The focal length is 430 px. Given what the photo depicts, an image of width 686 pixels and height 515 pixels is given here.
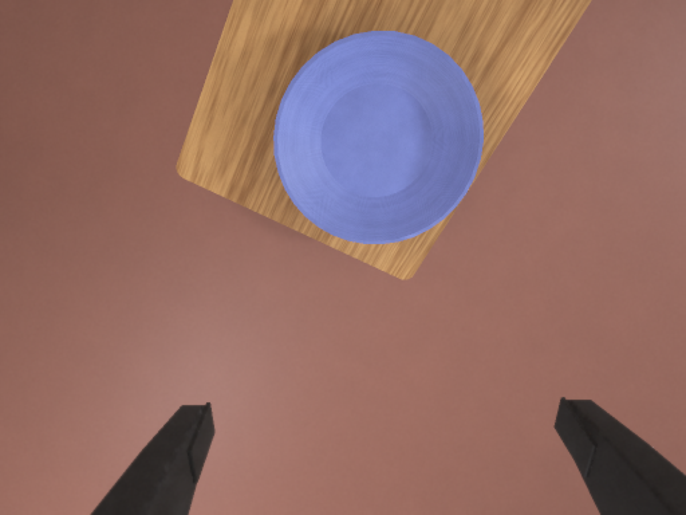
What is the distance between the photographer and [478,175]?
1.216ft

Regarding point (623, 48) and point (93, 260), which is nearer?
point (623, 48)

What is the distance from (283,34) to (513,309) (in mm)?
321

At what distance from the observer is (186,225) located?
0.391 metres

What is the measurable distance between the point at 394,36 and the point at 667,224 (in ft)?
0.971

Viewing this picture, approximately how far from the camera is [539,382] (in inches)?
18.34

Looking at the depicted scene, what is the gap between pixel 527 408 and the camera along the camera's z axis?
481 mm

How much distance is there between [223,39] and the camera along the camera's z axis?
12.89 inches

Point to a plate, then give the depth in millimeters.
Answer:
[378, 137], 353 millimeters

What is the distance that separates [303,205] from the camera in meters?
0.358

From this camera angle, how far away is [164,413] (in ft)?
1.594

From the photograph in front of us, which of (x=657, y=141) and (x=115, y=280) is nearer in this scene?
(x=657, y=141)

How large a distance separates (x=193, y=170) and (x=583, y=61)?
1.059 feet

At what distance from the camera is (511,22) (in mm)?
322

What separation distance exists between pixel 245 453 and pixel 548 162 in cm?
44.8

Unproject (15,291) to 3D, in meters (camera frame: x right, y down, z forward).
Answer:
(-0.317, 0.033, 0.420)

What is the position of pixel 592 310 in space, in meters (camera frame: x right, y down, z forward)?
(0.246, 0.052, 0.427)
